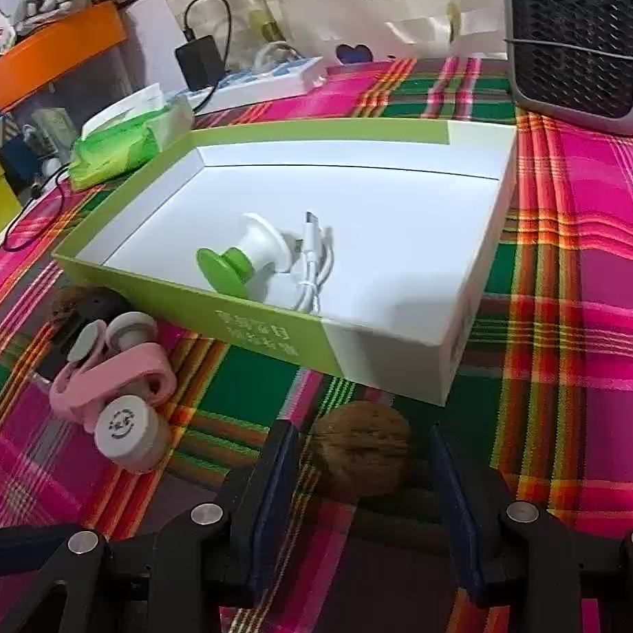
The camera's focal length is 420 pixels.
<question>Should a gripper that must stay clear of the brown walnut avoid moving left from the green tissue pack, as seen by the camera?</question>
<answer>No</answer>
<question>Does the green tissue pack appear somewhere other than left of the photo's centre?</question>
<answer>No</answer>
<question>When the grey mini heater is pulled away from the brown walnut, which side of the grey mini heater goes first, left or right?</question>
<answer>Right</answer>
